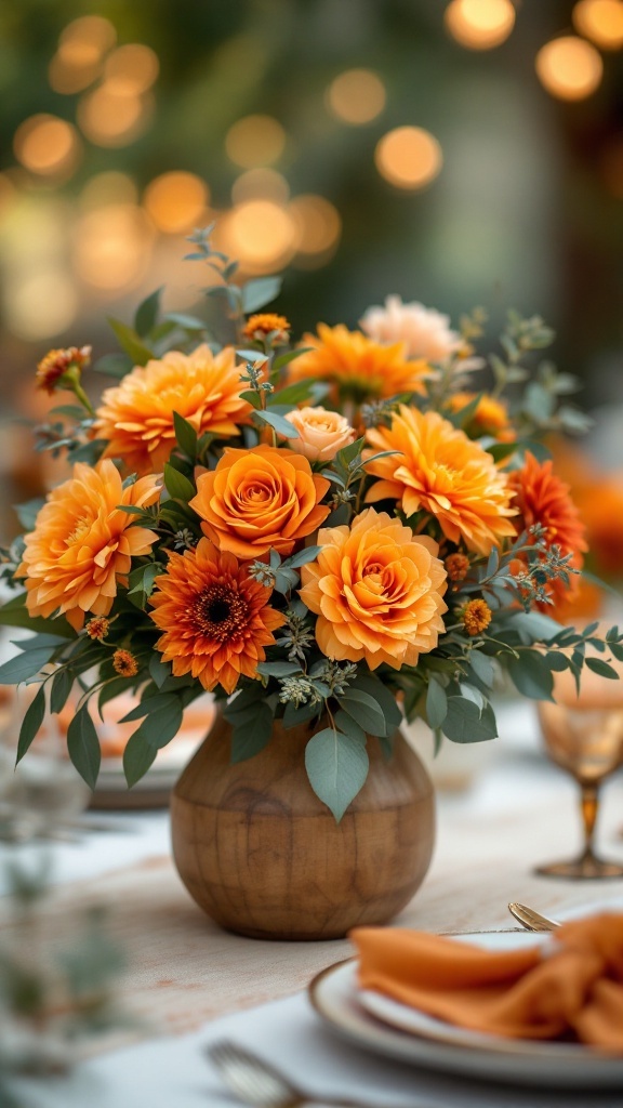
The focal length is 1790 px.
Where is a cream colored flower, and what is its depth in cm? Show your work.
Location: (412, 329)
Opposite edges: (366, 313), (462, 346)
Size in pixels = sqrt((462 - 366)^2 + (346 - 313)^2) = 102 px
True size: about 7.1 cm
Distance = focal length * true size / size in pixels = 1790 * 7.1 / 102 = 124.6 cm
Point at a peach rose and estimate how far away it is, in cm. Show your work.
Location: (375, 592)
Opposite edges: (356, 517), (396, 668)
Size in pixels = sqrt((396 - 356)^2 + (668 - 517)^2) = 156 px
True size: about 8.9 cm
Distance = focal length * true size / size in pixels = 1790 * 8.9 / 156 = 102.1 cm
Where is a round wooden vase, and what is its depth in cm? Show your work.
Location: (300, 838)
Opposite edges: (173, 829), (431, 848)
Size in pixels = sqrt((431 - 173)^2 + (848 - 829)^2) = 259 px
True size: about 15.6 cm
Distance = focal length * true size / size in pixels = 1790 * 15.6 / 259 = 107.8 cm
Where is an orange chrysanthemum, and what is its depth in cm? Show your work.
Location: (85, 542)
Opposite edges: (45, 615), (119, 475)
Size in pixels = sqrt((119 - 45)^2 + (615 - 475)^2) = 158 px
True size: about 9.2 cm
Distance = focal length * true size / size in pixels = 1790 * 9.2 / 158 = 104.2 cm
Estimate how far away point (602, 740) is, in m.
1.331
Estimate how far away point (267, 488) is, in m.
1.041
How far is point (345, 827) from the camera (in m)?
1.071
